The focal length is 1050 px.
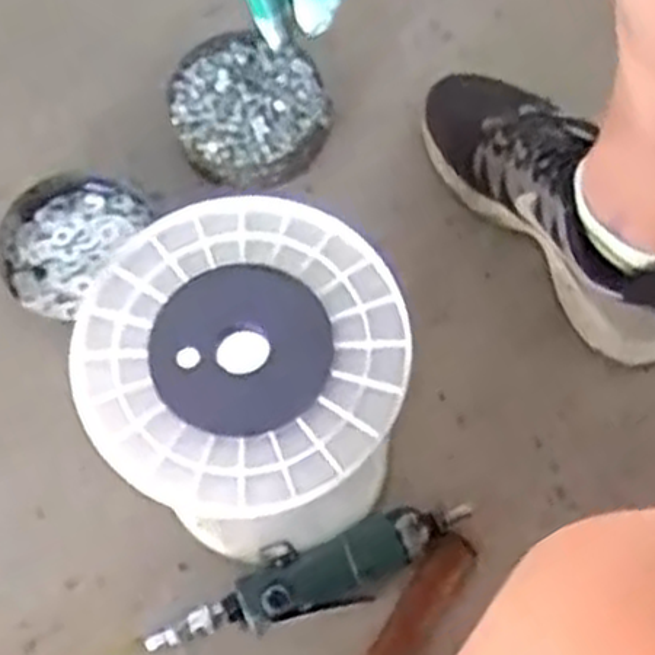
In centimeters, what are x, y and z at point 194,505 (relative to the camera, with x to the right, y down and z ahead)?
(-7.3, 9.8, 57.5)

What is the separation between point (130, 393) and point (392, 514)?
0.812 feet

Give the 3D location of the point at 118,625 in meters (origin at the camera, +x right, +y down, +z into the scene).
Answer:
(-0.151, 0.215, 0.753)

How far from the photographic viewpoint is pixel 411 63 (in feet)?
3.001

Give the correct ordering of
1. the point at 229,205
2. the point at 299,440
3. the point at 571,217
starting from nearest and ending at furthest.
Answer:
1. the point at 299,440
2. the point at 229,205
3. the point at 571,217

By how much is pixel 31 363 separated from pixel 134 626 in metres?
0.231

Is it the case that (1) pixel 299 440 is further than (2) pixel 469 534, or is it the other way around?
(2) pixel 469 534

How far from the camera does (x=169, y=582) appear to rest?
76.2cm

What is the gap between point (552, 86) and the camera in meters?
0.928

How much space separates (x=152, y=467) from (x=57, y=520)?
0.851ft

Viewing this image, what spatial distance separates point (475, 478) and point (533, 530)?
0.190ft

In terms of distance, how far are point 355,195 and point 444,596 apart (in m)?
0.334

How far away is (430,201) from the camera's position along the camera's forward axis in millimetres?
871

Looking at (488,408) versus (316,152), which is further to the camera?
(316,152)

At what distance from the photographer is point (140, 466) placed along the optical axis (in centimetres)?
58.3

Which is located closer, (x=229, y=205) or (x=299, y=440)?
(x=299, y=440)

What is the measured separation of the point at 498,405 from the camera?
799 mm

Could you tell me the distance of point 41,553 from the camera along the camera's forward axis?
0.794 m

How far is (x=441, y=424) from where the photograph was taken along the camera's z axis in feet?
2.601

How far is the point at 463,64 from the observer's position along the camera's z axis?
0.929 m

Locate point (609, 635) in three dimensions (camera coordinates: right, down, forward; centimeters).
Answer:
(7.3, 7.9, 26.5)

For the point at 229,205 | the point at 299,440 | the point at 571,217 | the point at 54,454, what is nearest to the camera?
the point at 299,440

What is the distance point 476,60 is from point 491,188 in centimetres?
16.5
